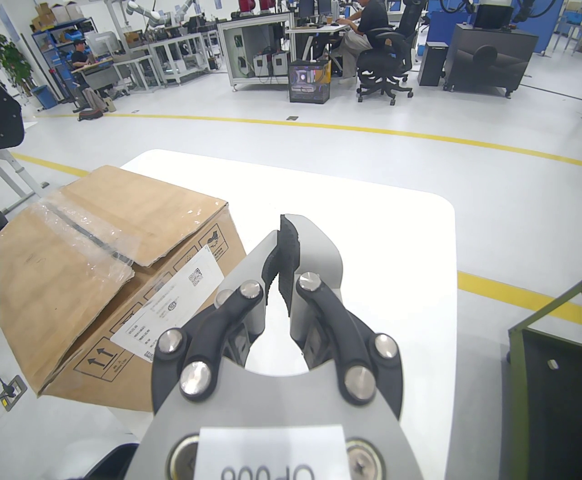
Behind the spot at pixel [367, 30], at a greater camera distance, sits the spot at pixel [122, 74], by 4 ft.
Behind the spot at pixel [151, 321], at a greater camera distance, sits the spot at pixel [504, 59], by 6 ft.
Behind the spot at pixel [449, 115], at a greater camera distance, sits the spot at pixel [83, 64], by 5 ft.
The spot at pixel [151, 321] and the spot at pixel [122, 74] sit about 18 ft from each other.
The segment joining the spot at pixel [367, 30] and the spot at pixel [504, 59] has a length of 5 ft.
